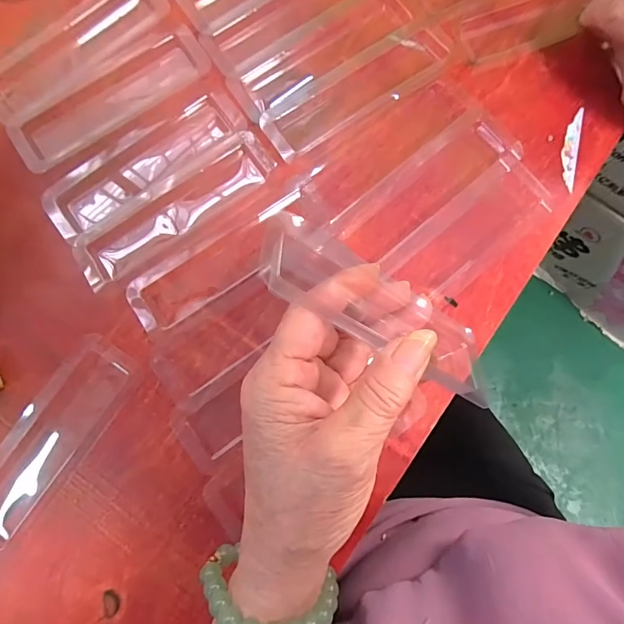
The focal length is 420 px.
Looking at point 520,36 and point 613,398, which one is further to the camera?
point 613,398

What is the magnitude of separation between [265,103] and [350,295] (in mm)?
163

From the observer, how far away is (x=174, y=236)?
0.281 meters

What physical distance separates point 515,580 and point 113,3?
1.497 ft

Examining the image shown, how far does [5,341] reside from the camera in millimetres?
273

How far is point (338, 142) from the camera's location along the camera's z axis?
0.283 metres

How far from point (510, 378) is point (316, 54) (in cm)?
83.9

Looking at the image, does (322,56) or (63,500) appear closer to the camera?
(63,500)

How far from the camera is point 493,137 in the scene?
0.283 m

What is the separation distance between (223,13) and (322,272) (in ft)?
0.744

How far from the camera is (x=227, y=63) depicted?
28.9 centimetres

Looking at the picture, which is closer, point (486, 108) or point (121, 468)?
point (121, 468)

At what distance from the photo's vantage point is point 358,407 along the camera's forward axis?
0.167 m

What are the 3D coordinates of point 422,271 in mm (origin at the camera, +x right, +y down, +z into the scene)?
(71, -26, 272)

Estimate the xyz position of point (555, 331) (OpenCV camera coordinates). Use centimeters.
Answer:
(55.0, 4.3, 95.6)

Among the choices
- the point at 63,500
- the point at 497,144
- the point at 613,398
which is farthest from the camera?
the point at 613,398

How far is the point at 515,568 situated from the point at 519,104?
29.5 cm

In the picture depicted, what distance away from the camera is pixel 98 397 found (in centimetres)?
26.3

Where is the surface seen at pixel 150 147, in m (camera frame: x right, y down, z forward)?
(-0.110, -0.113, 0.291)

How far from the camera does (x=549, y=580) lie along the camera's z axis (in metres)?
0.240

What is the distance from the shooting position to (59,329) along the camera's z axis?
267 mm

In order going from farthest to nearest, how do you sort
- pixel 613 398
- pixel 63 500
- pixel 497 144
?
1. pixel 613 398
2. pixel 497 144
3. pixel 63 500

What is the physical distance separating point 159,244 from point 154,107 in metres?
0.099
